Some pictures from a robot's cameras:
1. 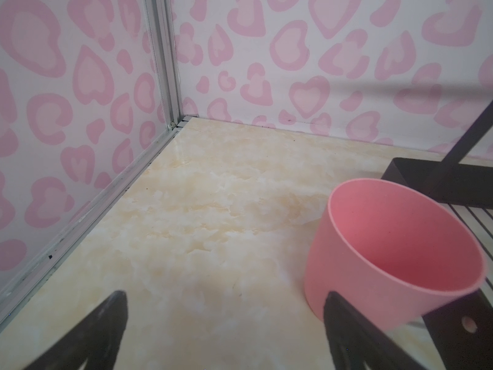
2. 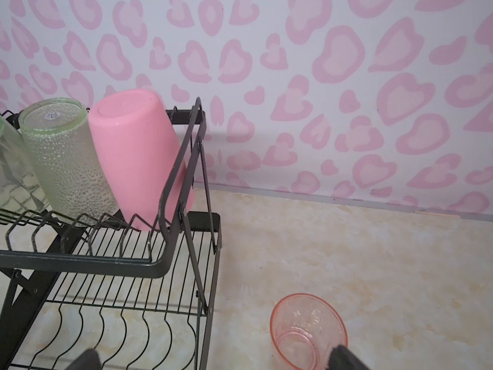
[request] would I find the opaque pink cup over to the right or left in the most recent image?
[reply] Left.
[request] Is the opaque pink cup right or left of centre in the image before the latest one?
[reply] Right.
